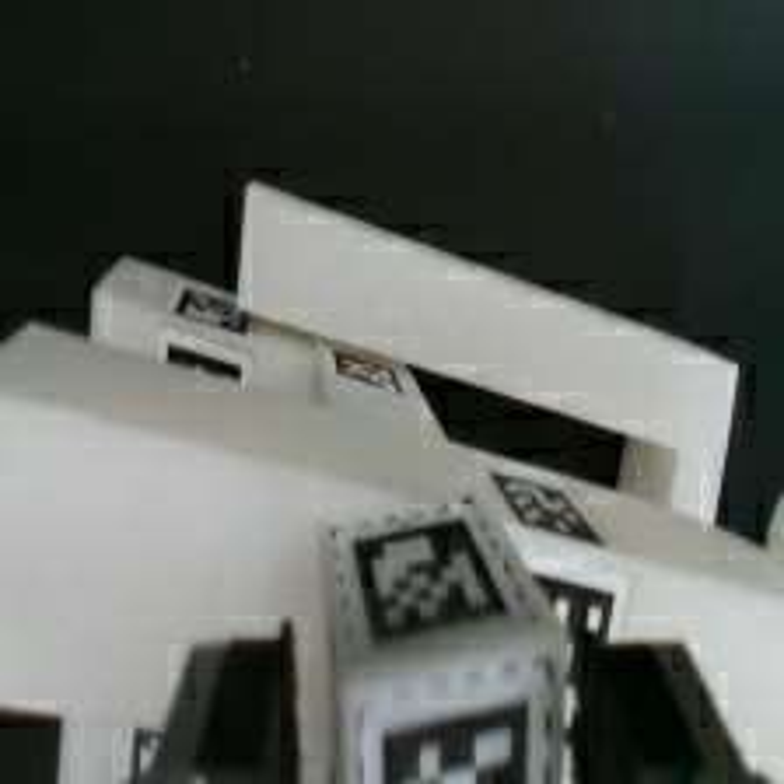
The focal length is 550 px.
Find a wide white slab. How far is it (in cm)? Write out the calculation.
Pixel: (302, 264)
Edges: (243, 246), (726, 445)
Span in pixels = sqrt((726 - 243)^2 + (445 - 246)^2) = 522 px
Real span: about 16.8 cm
Distance from the camera = focal length * real span / span in pixels = 550 * 16.8 / 522 = 17.7 cm
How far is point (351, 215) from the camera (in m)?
0.19
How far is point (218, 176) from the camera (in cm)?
18.3
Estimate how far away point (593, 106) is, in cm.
20.5
